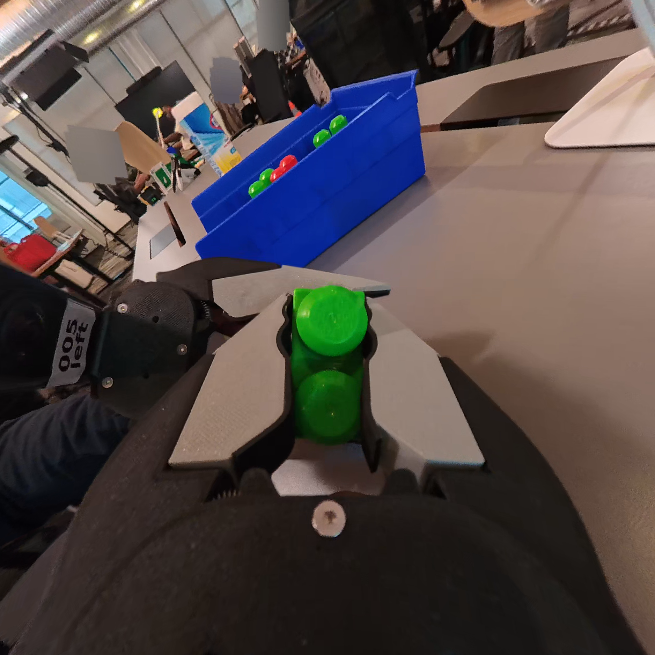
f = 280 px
From where the picture was taken, the green two-stud block at [328, 356] is about 11 cm away.
Going straight from the blue bin at [319, 222] to the green two-stud block at [328, 356] covers 25 cm.
The distance between the lens and the blue bin at [319, 222] is 33 cm.
When pixel [649, 16] and pixel [409, 426] are compared by camera distance, the farther is pixel [649, 16].
The estimated depth of pixel [151, 235] from the camera is 100 cm.
